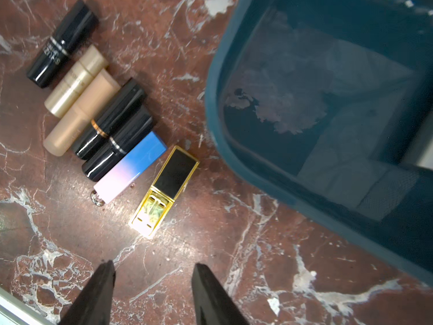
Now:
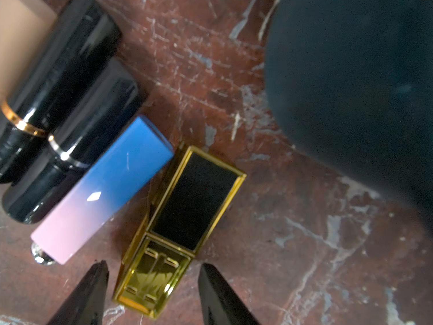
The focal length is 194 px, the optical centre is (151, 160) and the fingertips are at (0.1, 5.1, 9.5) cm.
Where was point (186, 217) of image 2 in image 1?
[170, 180]
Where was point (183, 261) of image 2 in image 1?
[168, 204]
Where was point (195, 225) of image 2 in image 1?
[175, 185]
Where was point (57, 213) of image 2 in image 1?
[108, 176]
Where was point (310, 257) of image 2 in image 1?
[245, 220]
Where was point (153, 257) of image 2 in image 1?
[153, 200]
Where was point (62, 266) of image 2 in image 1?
[103, 213]
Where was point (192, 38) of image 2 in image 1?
[179, 98]
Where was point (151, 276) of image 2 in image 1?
[151, 211]
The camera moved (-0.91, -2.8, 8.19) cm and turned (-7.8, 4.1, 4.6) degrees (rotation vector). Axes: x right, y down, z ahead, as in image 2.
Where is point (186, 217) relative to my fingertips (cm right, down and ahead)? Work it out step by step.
In image 1: (170, 180)
Lens distortion: small
Corrected for the turn = (170, 180) rotated by (7.8, -4.1, -4.6) degrees = (156, 152)
Shift in y = 152 - 217 = -65 px
Pixels from centre = 152 - 160 = -8 px
Depth = (focal length * move down - pixels from centre * move ahead) / shift = (194 * (-2.8) - (-8) * 8.19) / (-65) = (-543.2 - (-65.52)) / (-65) = -477.68 / (-65) = 7.3 cm
Right of the camera ~ 1.3 cm
Down from the camera ~ 2.0 cm
Offset = (right, down, depth) - fingertips = (1.3, 2.0, 7.3) - (0.1, 5.1, 9.5) = (1.2, -3.1, -2.2) cm
Would closing now pinch that exact spot? no
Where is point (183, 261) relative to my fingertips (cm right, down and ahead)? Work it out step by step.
In image 1: (168, 204)
Lens distortion: small
Corrected for the turn = (168, 204) rotated by (7.8, -4.1, -4.6) degrees = (156, 176)
Shift in y = 176 - 261 = -85 px
Pixels from centre = 176 - 160 = 16 px
Depth = (focal length * move down - pixels from centre * move ahead) / shift = (194 * (-2.8) - 16 * 8.19) / (-85) = (-543.2 - 131.04) / (-85) = -674.24 / (-85) = 7.9 cm
Right of the camera ~ 1.3 cm
Down from the camera ~ 3.9 cm
Offset = (right, down, depth) - fingertips = (1.3, 3.9, 7.9) - (0.1, 5.1, 9.5) = (1.2, -1.2, -1.6) cm
Would closing now pinch that exact spot? maybe
